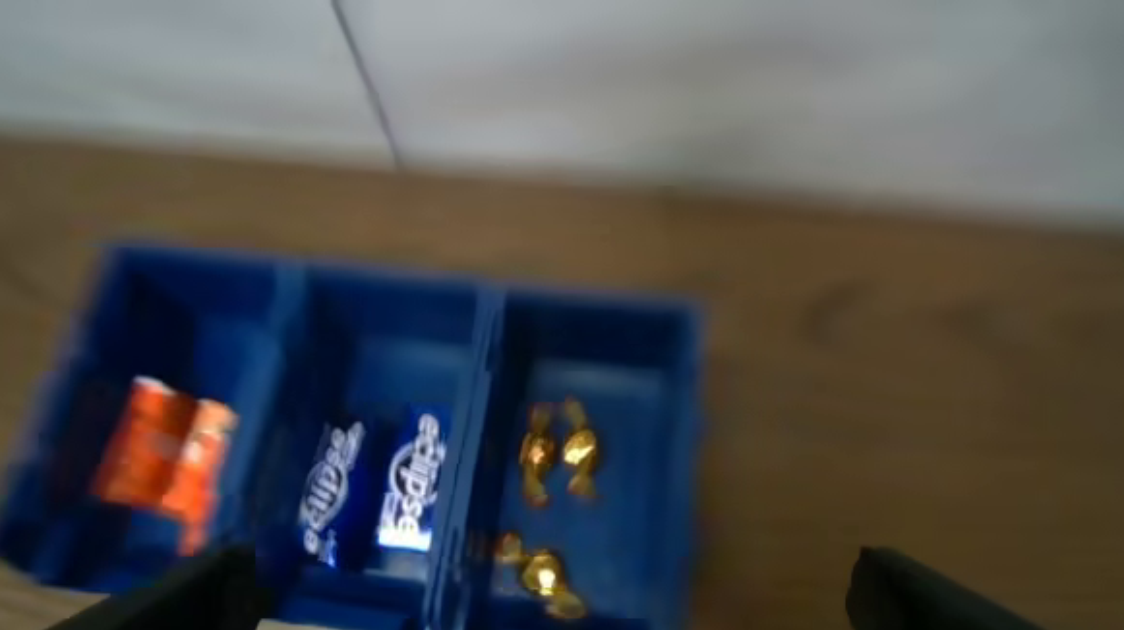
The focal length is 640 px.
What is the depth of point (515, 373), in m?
0.34
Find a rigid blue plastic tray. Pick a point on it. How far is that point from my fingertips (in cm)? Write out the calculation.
Where the fingertips would meet: pixel (563, 548), depth: about 9.9 cm
Rigid blue plastic tray: pixel (318, 344), depth: about 31.9 cm
Forward = object depth - fingertip depth = 31.9 - 9.9 = 22.0 cm
Right of the fingertips: about -12.3 cm
Down from the fingertips: about -3.5 cm
Straight-line distance = sqrt(forward^2 + right^2 + down^2) = sqrt(22.0^2 + (-12.3)^2 + (-3.5)^2) = 25.4 cm
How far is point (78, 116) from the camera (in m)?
0.42
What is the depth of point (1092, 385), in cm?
36.6
